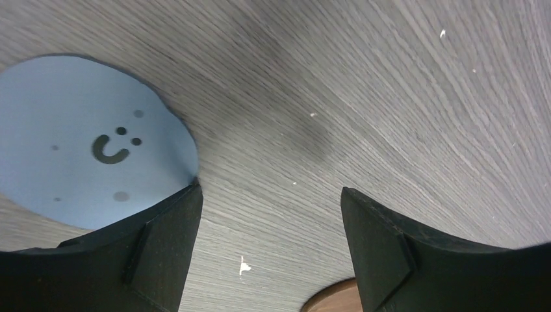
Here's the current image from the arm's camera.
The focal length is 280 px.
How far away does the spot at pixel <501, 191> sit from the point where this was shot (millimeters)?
Approximately 242 mm
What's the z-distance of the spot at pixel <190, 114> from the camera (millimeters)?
Approximately 125 mm
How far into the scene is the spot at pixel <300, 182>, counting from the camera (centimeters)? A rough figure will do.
Approximately 17 cm
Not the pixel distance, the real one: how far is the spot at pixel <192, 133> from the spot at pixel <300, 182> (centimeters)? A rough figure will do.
Approximately 7 cm
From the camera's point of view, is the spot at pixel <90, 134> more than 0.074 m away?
Yes
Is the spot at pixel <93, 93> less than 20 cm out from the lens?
Yes
